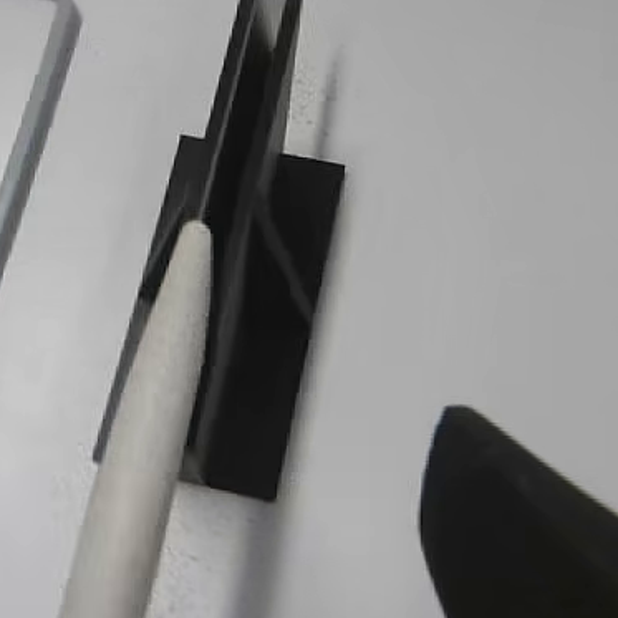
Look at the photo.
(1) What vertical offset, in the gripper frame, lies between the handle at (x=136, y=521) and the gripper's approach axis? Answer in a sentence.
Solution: That's 5.4 centimeters down, gripper frame.
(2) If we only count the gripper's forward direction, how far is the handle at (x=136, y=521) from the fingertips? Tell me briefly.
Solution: About 5.7 centimeters, forward only.
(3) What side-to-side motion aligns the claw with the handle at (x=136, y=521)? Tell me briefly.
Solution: Looks like 1.6 centimeters to the left.
